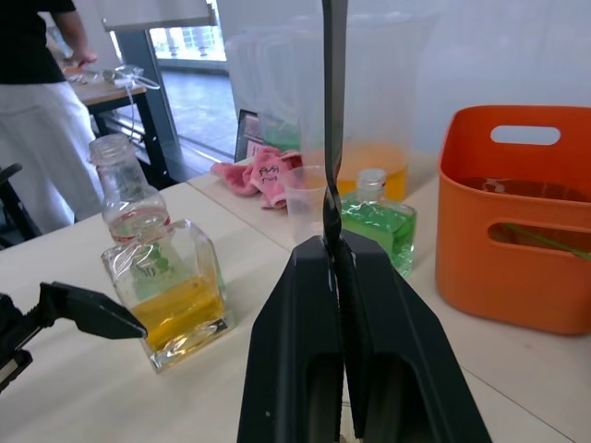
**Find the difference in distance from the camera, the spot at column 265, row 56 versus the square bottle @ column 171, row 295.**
0.239 m

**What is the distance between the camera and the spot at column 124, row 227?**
0.351 m

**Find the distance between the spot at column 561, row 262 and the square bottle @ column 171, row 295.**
0.326 m

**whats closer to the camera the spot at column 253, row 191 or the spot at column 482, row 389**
the spot at column 482, row 389

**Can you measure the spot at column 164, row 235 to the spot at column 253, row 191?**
0.325 m

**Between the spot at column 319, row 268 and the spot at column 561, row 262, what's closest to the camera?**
the spot at column 319, row 268

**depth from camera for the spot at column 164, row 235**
0.312 m

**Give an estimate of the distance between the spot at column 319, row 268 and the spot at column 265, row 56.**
0.551 m

